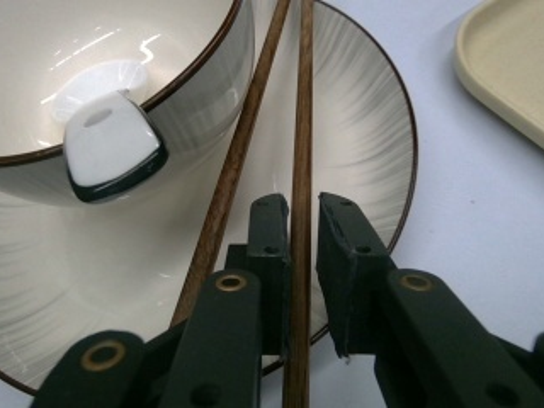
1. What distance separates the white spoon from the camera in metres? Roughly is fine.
0.07 m
